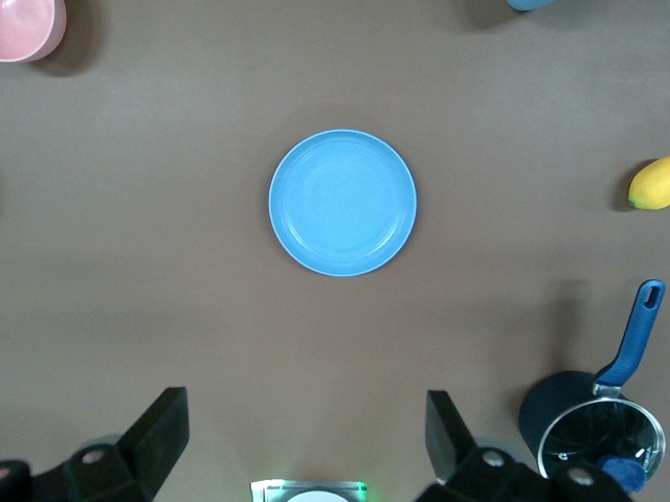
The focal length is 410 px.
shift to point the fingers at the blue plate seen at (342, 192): 2.2 cm to the right, then 9.5 cm up
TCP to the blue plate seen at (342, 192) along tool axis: 40.4 cm
